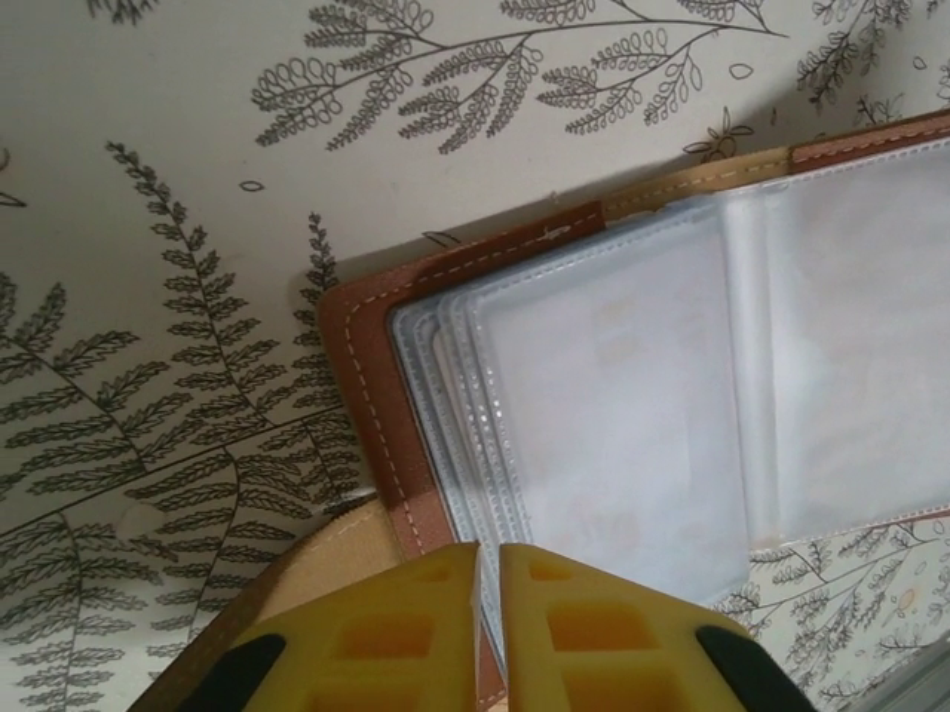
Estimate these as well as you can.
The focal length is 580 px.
gap fingertips the pale grey credit card at pixel <594, 430> ... 0.04 meters
